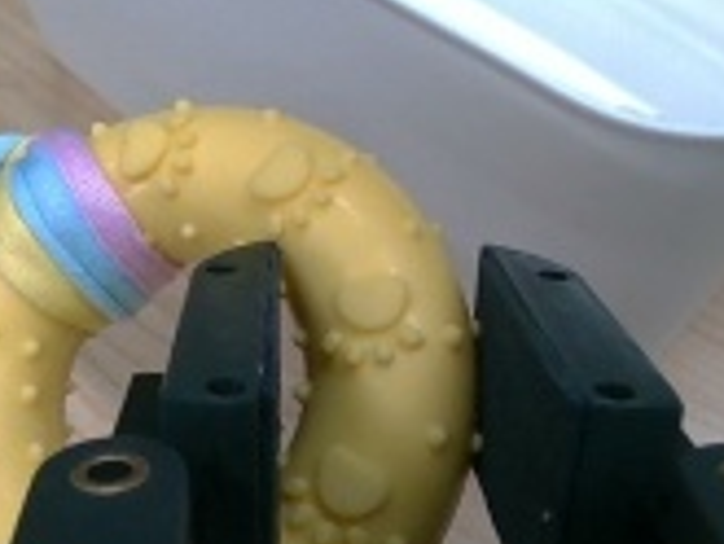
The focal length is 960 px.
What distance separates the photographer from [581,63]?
0.341 meters

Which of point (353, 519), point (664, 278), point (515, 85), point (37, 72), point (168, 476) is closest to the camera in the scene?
point (168, 476)

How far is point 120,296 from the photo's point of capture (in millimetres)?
119

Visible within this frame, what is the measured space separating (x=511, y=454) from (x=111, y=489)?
0.041 m

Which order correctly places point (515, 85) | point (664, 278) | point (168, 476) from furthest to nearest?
point (664, 278), point (515, 85), point (168, 476)

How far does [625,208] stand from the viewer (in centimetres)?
17.4

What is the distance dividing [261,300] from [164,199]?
3.0 cm

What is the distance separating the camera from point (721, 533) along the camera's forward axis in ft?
0.220

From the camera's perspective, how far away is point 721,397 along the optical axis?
0.286 m

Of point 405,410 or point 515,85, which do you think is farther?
point 515,85

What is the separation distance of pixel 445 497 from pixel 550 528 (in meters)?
0.020

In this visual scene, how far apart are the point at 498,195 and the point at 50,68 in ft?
0.726

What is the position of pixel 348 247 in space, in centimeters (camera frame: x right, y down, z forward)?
(-0.2, -0.3, 10.8)

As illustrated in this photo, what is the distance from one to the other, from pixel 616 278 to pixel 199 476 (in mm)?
138

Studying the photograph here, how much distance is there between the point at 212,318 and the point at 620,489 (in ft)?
0.128

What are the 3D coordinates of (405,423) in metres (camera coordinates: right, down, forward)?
(0.004, 0.016, 0.099)

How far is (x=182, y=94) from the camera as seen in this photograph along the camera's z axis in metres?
0.265

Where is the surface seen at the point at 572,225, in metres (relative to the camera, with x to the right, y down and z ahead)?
(0.040, -0.009, 0.185)

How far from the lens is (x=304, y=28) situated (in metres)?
0.191

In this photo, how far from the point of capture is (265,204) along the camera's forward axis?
4.49 inches

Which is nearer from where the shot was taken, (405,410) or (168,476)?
(168,476)

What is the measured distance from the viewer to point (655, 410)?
77 mm
